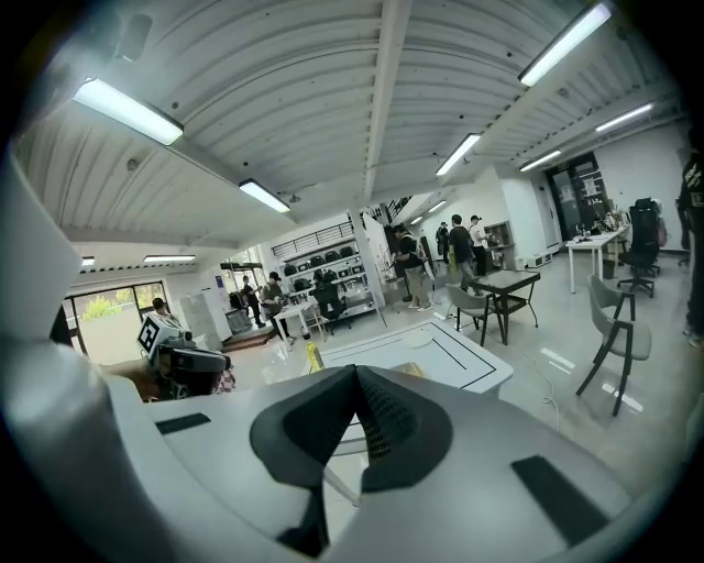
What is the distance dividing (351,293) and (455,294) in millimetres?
2754

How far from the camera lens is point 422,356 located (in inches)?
26.43

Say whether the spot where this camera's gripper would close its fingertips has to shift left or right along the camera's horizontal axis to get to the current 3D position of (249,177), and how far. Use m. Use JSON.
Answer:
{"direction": "left", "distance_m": 1.582}

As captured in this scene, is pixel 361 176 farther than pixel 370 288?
No

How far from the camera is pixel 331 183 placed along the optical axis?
3.111m

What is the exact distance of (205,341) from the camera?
1.584m

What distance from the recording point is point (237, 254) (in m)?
4.514

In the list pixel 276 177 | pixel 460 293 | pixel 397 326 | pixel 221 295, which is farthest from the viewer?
pixel 221 295

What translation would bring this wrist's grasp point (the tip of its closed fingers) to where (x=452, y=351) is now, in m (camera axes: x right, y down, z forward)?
(0.435, 0.236, 0.521)

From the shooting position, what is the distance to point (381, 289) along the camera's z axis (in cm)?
432.6

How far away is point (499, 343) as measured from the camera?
1508 millimetres

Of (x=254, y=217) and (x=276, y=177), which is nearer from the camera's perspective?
(x=276, y=177)

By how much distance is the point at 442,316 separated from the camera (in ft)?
9.017

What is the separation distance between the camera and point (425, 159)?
9.330 ft

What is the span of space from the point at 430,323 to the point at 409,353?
0.973 ft

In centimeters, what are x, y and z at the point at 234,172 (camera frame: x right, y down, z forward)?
(-165.2, -157.0, 177.1)

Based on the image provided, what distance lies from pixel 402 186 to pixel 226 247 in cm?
520.0

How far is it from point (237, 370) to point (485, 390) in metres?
4.168

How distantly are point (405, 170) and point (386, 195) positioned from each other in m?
0.965

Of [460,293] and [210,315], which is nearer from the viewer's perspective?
[460,293]

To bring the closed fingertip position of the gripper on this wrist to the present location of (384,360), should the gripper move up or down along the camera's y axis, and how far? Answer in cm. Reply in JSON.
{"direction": "down", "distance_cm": 30.6}

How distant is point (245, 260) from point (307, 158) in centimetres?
433.9

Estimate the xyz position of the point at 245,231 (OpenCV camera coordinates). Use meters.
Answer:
(-2.833, -1.397, 3.842)

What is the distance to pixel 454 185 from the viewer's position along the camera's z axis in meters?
4.067

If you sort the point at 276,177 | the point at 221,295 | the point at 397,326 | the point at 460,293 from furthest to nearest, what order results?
1. the point at 221,295
2. the point at 397,326
3. the point at 276,177
4. the point at 460,293

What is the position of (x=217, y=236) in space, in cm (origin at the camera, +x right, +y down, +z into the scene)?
(-341.7, -119.3, 341.9)

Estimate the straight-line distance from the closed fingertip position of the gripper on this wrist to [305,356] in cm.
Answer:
319.8
